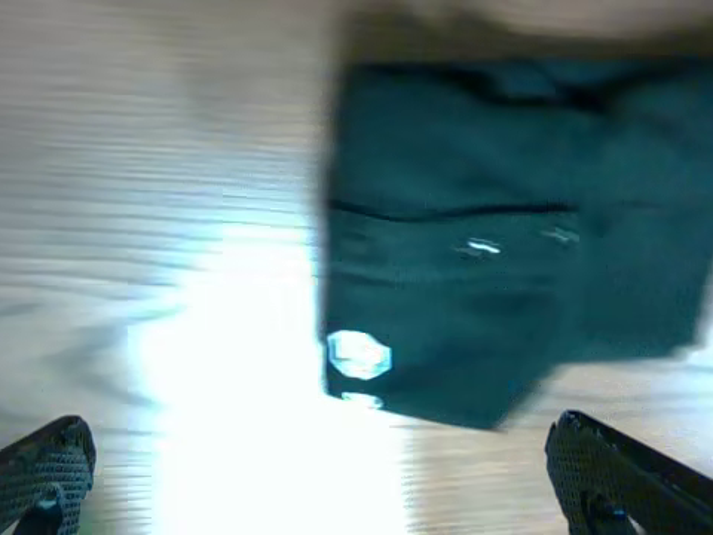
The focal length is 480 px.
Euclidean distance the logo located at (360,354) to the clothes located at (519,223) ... 9 cm
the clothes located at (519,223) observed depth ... 20 cm
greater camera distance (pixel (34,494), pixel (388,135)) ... Pixel (388,135)
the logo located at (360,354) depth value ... 22 cm
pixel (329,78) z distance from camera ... 22 cm
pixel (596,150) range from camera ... 21 cm
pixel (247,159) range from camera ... 22 cm
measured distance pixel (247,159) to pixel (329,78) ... 5 cm
